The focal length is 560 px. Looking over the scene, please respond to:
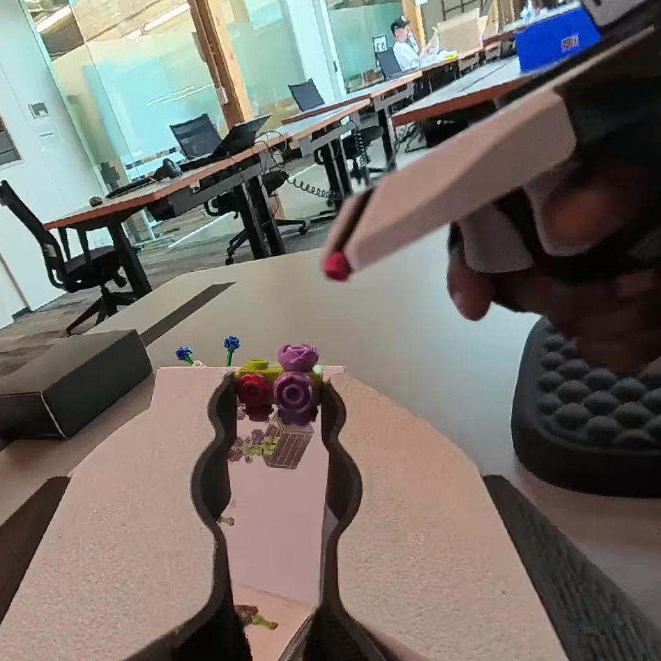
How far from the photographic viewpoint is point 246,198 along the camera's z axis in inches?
135.44

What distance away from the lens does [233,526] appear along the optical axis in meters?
0.24

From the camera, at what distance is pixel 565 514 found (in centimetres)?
23.6

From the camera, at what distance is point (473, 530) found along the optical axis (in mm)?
81

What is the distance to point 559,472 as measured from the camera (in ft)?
0.81

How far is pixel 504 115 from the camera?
136 mm

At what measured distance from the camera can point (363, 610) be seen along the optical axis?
0.07 m

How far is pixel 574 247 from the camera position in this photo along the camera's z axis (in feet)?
0.50

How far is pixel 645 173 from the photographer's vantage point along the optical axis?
155 millimetres

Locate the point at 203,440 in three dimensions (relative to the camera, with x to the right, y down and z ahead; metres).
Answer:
(-0.024, 0.021, 0.099)
